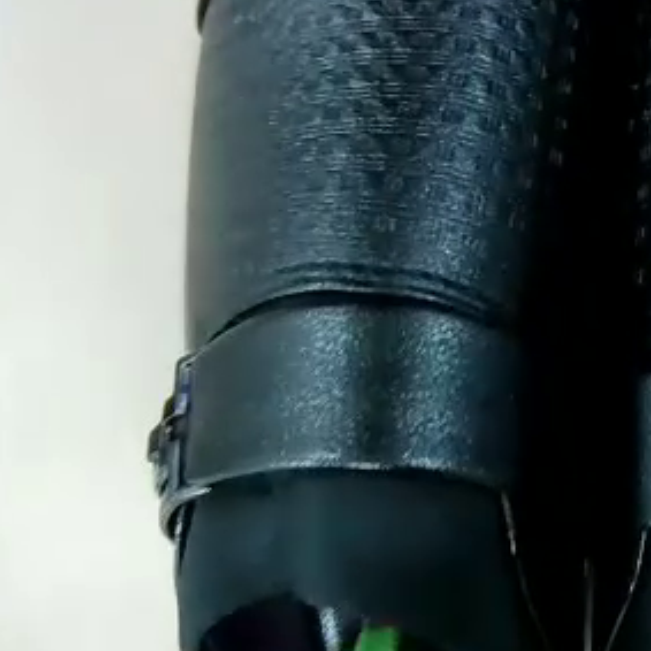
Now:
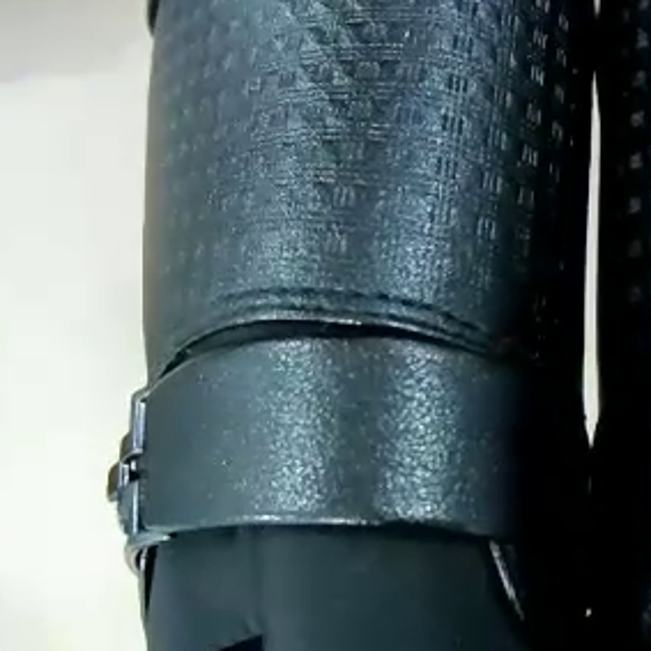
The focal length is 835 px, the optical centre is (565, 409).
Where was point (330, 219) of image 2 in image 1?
moved
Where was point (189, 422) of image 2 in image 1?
moved
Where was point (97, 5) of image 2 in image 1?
out of view
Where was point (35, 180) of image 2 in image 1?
out of view
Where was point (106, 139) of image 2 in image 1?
out of view
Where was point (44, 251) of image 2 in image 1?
out of view
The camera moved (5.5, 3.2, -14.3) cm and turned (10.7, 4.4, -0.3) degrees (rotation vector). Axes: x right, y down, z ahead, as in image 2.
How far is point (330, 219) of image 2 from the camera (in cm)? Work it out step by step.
Match in image 1: it moved, so can't triangulate
Depth by eye ~ 11.1 cm
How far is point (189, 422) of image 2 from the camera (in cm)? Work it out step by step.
Match in image 1: it moved, so can't triangulate
Depth by eye ~ 11.1 cm
